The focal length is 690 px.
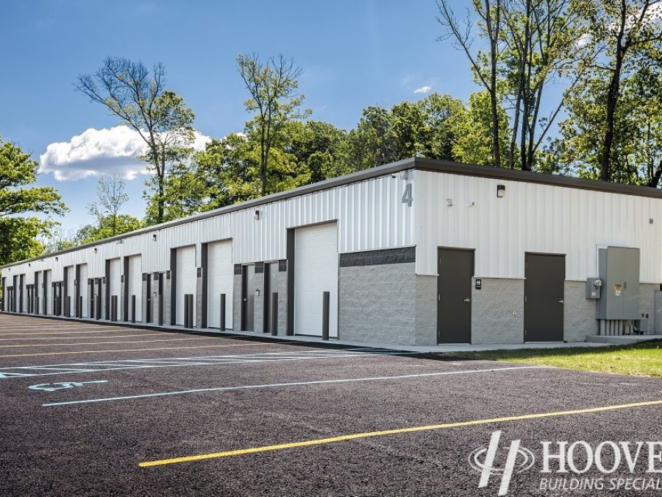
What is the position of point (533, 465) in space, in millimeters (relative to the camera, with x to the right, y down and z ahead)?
(1515, 1623, 5201)

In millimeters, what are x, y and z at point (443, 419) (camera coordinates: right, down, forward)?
(1126, 1714, 6968)

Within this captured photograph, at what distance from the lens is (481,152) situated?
41744 millimetres

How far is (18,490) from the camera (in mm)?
4515

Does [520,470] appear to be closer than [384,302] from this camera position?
Yes

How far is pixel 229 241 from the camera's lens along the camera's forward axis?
89.6ft

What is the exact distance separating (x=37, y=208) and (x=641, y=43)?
202 feet

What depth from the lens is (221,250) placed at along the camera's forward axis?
2803 centimetres

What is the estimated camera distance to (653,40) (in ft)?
99.5

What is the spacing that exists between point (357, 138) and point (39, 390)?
165 feet

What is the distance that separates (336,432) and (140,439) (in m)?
1.73

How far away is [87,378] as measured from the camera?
10240mm

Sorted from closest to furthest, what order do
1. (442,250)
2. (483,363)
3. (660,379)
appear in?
(660,379)
(483,363)
(442,250)

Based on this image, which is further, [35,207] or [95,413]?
[35,207]

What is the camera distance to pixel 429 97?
58672 mm

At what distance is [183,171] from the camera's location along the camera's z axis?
5734cm

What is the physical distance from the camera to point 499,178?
736 inches

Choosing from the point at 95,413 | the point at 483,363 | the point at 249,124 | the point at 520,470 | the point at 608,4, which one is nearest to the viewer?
the point at 520,470

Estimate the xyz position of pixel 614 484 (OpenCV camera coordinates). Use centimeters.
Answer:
(194, 161, 477)

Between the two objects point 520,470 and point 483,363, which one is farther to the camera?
point 483,363

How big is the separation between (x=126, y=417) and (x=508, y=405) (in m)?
4.19

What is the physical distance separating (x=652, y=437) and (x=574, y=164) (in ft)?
127

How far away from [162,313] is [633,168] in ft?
89.6
